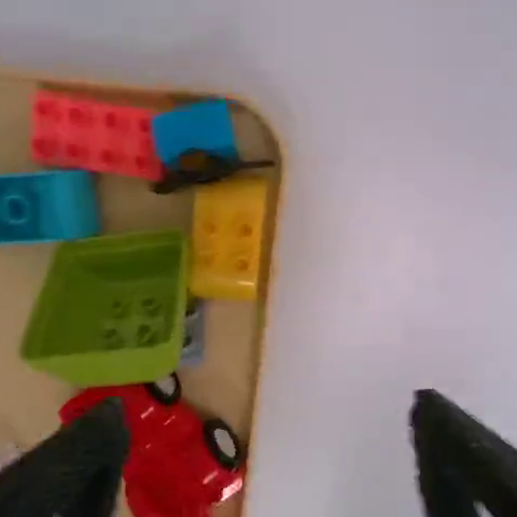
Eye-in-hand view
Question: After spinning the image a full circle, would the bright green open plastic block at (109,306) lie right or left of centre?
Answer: left

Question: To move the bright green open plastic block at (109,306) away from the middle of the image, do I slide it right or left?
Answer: left

